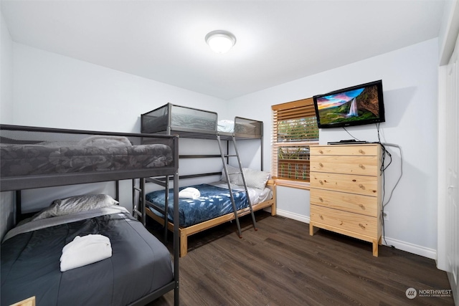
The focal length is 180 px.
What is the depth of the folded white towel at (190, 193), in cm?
243.6
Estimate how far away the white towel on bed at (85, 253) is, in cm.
112.8
